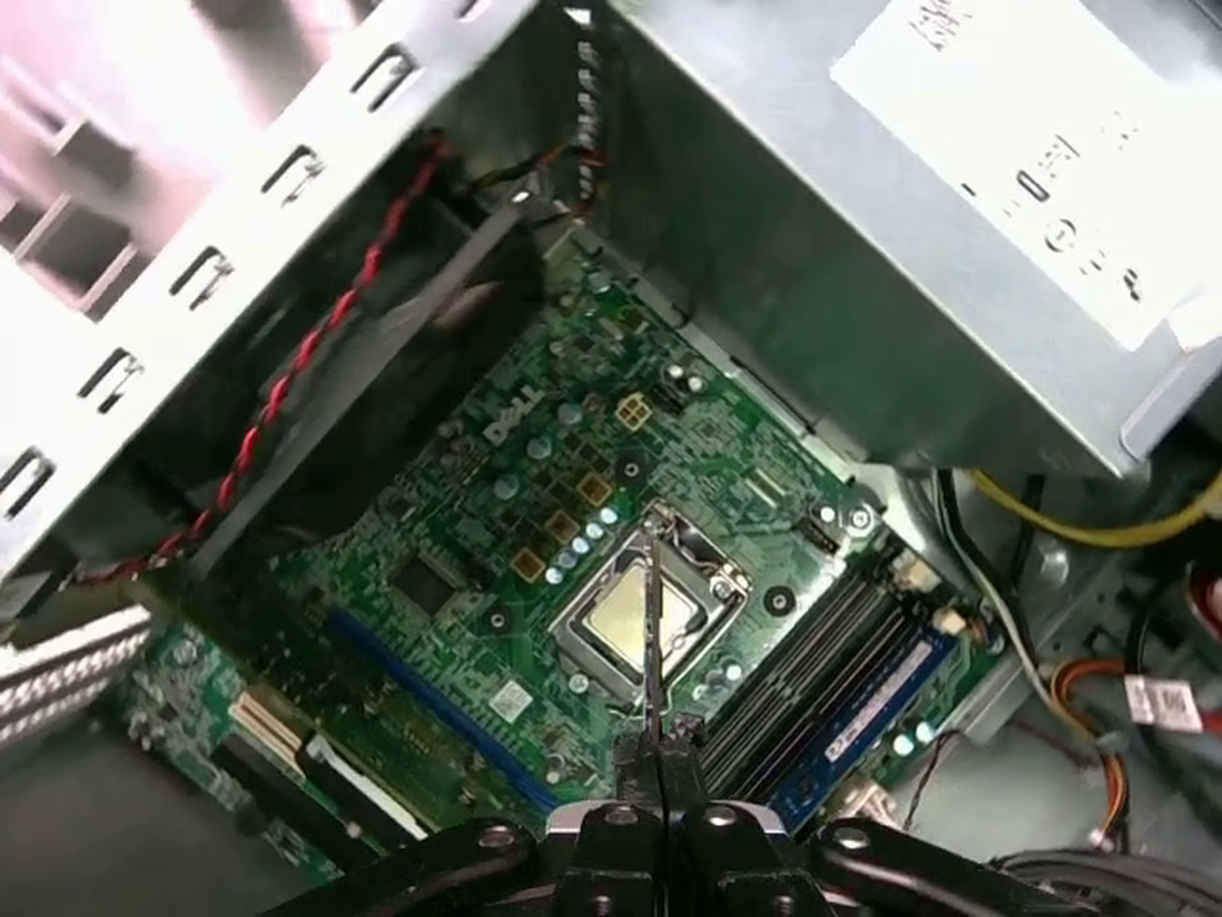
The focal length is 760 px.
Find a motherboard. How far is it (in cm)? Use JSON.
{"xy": [455, 639], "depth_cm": 28.2}
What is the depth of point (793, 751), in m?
0.281
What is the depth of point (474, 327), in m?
0.203
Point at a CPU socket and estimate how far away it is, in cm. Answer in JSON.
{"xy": [600, 625], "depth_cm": 27.7}
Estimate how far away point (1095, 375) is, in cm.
14.4
